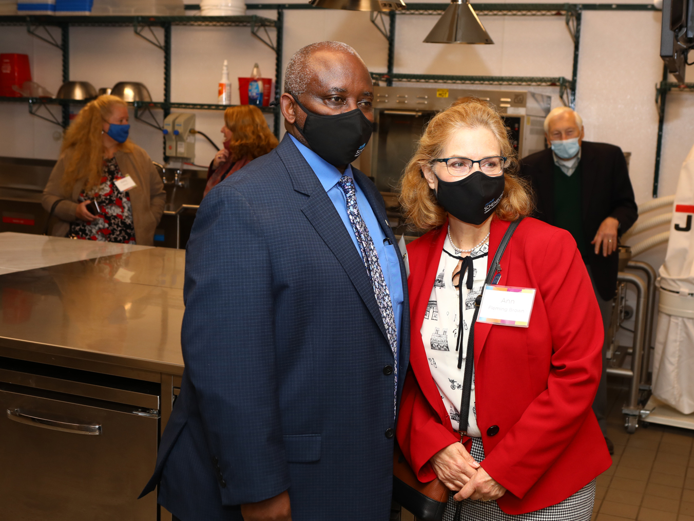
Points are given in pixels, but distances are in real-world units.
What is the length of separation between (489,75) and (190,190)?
7.62 feet

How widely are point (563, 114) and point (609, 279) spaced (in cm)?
84

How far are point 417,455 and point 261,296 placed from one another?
471 millimetres

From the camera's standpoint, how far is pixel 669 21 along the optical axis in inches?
96.0

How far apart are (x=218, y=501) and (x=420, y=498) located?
40 cm

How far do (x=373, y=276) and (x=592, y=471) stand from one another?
23.3 inches

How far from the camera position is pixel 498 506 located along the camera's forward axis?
1.46 m

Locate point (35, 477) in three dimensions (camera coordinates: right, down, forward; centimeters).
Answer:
(-84, 58, 204)

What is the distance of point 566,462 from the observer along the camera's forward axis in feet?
4.76

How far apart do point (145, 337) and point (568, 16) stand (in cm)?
373

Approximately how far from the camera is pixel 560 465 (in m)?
1.45

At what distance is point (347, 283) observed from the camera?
52.9 inches

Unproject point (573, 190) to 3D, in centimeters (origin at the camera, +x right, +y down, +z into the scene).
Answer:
(112, -35, 367)

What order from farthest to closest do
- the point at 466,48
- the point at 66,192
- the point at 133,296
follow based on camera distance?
the point at 466,48 > the point at 66,192 > the point at 133,296

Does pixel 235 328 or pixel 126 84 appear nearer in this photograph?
pixel 235 328

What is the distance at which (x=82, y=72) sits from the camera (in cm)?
629

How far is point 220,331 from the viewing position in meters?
1.27

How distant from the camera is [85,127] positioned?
12.6 feet

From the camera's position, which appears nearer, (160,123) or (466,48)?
(466,48)

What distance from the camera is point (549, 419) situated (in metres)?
1.37

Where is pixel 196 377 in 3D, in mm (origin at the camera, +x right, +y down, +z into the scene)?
(-254, 199, 1279)

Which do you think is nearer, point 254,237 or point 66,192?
point 254,237

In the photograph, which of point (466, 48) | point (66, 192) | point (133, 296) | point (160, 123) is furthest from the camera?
point (160, 123)
